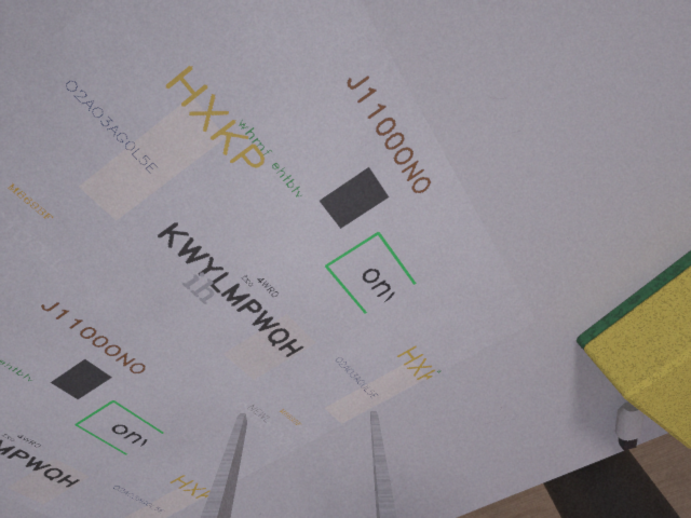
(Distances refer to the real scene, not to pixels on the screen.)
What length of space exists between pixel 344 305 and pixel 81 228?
11.2 cm

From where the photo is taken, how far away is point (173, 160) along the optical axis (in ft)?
0.501

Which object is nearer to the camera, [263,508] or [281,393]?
[281,393]

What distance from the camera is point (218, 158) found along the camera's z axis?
0.154 m

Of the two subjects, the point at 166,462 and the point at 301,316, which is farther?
the point at 166,462

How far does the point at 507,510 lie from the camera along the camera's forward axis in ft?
4.999

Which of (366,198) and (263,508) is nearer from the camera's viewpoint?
(366,198)

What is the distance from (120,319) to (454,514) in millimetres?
259

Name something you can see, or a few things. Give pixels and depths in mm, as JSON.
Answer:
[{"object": "plug", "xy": [628, 425], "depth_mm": 249}]

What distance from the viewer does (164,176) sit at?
155 mm

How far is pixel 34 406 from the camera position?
20.5 centimetres

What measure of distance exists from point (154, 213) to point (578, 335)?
0.694 ft

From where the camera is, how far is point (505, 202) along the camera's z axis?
0.176 m

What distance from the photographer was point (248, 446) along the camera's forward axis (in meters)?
0.237

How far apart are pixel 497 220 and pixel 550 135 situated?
39 mm

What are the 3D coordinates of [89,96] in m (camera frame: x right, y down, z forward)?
(-0.085, -0.054, 0.139)

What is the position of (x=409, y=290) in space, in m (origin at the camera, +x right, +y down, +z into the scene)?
(0.030, 0.015, 0.194)

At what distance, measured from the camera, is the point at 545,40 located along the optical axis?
5.74 inches
